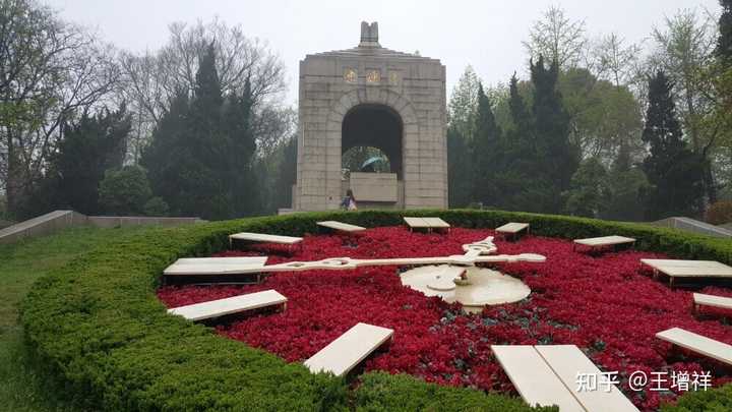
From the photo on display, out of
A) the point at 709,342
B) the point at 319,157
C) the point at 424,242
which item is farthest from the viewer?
the point at 319,157

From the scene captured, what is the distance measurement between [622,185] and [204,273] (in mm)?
24110

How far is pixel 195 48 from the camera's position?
106ft

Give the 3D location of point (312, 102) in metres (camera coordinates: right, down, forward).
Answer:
(-1.97, -3.83, 16.34)

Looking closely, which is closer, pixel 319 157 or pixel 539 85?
pixel 319 157

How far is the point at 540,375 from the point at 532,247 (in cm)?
499

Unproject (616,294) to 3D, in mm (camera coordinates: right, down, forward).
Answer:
(2777, 980, 4898)

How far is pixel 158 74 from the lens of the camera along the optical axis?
31.7m

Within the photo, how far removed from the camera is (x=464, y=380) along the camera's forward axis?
10.0 ft

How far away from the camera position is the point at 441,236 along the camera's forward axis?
8258mm

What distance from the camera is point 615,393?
247 cm

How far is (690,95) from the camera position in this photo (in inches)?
930

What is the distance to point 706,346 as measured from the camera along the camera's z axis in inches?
128

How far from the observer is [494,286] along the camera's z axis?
17.6 feet

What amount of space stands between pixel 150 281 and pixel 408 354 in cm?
295

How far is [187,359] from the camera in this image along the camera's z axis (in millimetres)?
2674

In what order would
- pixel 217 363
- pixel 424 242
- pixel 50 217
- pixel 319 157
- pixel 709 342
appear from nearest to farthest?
1. pixel 217 363
2. pixel 709 342
3. pixel 424 242
4. pixel 50 217
5. pixel 319 157

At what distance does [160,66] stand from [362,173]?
2288 centimetres

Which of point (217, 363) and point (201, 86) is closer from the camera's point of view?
point (217, 363)

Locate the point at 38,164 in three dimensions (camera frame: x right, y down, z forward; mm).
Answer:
(-14976, -1904, 20188)

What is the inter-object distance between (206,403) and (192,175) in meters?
22.4

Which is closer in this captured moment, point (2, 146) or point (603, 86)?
point (2, 146)

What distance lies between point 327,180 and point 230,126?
12.1 m
